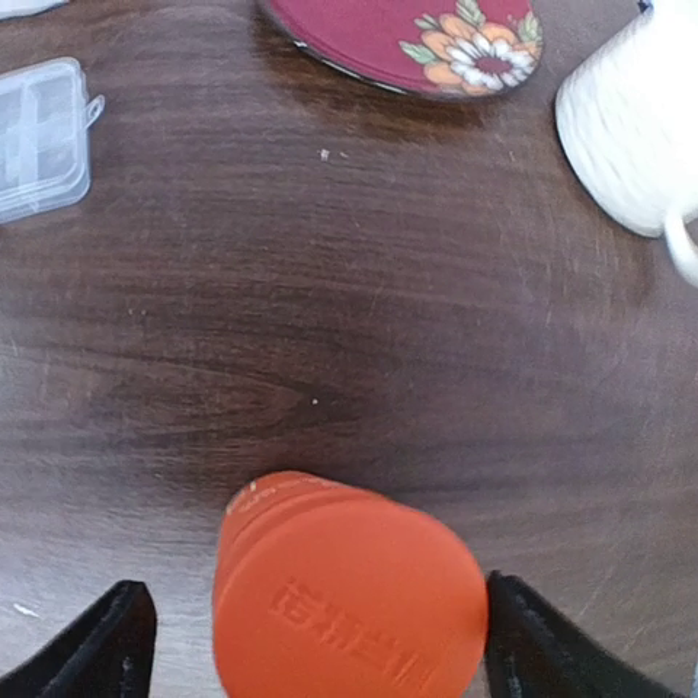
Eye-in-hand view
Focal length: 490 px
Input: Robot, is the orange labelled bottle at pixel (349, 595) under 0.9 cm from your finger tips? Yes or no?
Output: No
